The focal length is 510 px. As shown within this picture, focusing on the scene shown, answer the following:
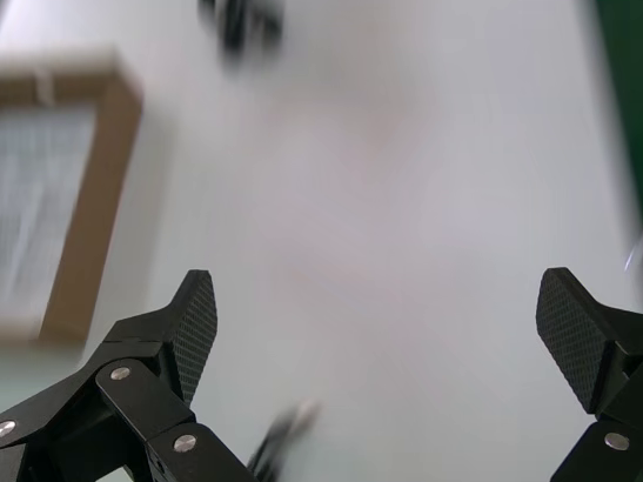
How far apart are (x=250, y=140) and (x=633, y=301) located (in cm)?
29.3

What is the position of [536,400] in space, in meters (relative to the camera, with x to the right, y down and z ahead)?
(0.130, 0.097, 0.302)

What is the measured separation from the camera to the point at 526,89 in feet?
1.24

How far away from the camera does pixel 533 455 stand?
11.48 inches

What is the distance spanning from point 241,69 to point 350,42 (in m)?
0.09

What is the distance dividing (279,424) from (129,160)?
0.809ft

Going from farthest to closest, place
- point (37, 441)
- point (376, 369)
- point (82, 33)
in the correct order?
1. point (82, 33)
2. point (376, 369)
3. point (37, 441)

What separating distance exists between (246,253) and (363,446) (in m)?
0.16

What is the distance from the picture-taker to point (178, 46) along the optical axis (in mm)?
452

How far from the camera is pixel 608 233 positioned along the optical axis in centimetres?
32.8

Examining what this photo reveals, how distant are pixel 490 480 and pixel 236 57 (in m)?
0.37

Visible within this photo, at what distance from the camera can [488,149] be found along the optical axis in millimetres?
366

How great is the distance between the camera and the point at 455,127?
37.7 cm

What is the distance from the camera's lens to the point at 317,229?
1.213 feet

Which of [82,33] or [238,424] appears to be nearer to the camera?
[238,424]

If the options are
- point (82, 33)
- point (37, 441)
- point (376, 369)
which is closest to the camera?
point (37, 441)

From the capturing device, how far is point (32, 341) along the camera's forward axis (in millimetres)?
346

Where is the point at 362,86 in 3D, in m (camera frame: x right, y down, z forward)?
(0.033, -0.121, 0.403)

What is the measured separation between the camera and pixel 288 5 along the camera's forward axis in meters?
0.44

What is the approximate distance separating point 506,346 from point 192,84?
1.051ft

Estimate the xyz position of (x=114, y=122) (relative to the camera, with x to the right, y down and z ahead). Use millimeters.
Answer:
(-165, -94, 415)

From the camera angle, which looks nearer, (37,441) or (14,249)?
(37,441)

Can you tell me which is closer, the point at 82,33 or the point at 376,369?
the point at 376,369
